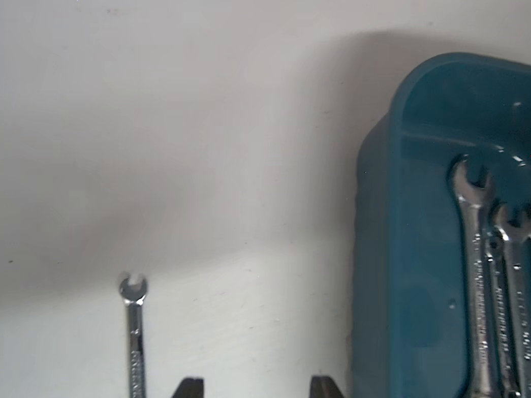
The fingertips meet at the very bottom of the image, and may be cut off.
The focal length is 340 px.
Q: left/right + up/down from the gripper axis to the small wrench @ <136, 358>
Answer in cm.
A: Left: 6.6 centimeters, then down: 6.5 centimeters
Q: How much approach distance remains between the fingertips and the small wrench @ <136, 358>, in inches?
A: 2.5 inches
